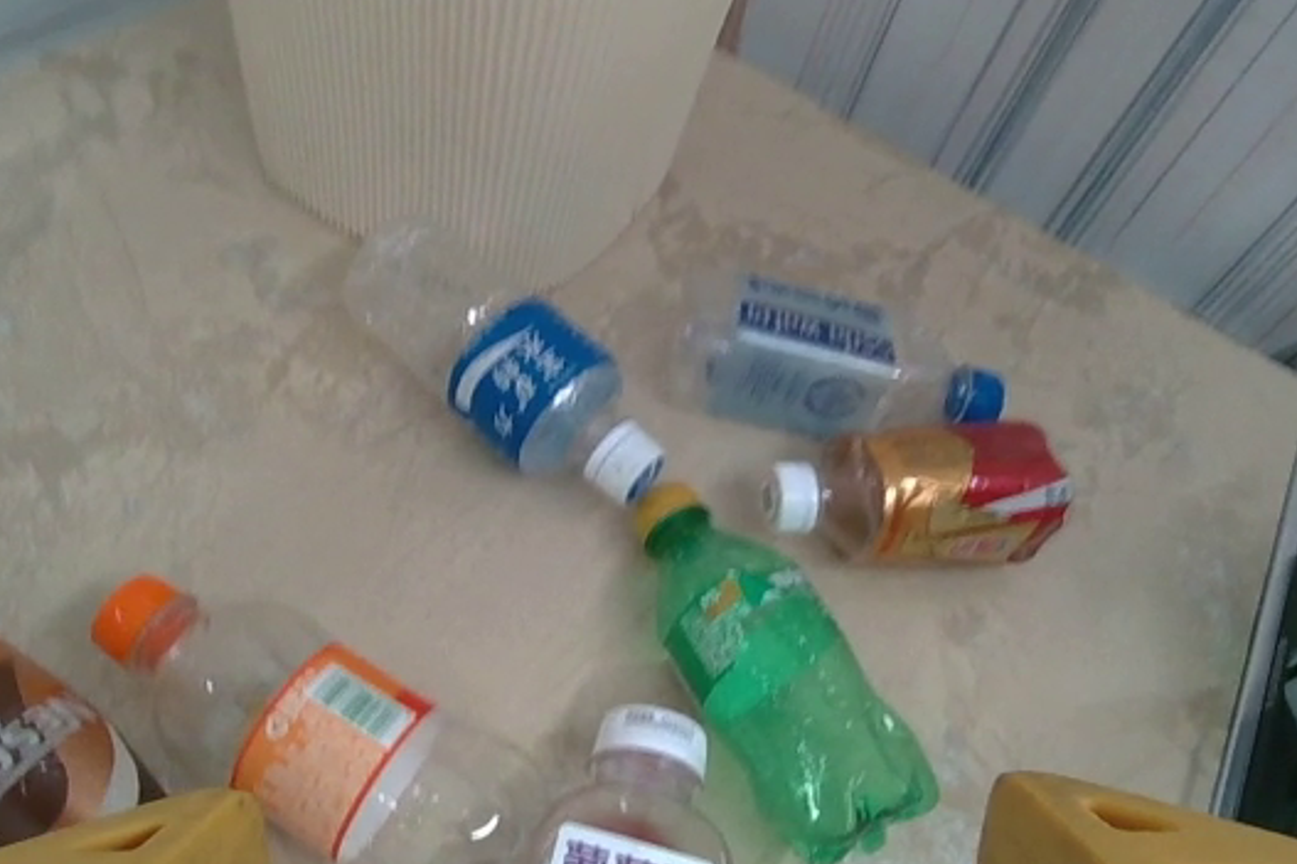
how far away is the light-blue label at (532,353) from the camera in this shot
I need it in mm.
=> 393 mm
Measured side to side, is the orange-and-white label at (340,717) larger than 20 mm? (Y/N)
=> Y
